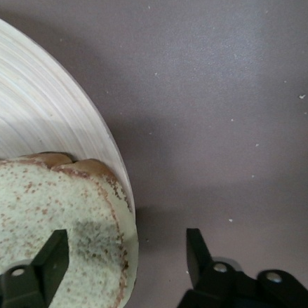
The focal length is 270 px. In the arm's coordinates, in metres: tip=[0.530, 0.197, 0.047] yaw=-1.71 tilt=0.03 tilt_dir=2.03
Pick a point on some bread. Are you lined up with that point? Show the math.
Bread: at (10, 209)
Where the gripper would land: (127, 239)
Gap right in the picture ≈ -0.077 m
Gap up in the picture ≈ 0.014 m
Picture right, in the arm's axes = (cos(yaw), sin(yaw)) = (cos(-1.71), sin(-1.71)) = (-0.139, -0.990)
Picture up, in the arm's axes = (-sin(yaw), cos(yaw)) = (0.990, -0.139)
Move = gap right × picture right + gap up × picture up = -0.077 × (-0.139, -0.990) + 0.014 × (0.990, -0.139) = (0.025, 0.074) m
Goal = tip + move = (0.530, 0.197) + (0.025, 0.074) = (0.555, 0.271) m
Distance to move = √(0.025² + 0.074²) = 0.078 m
Lined up (within 0.02 m)? 0.078 ≥ 0.02, so no
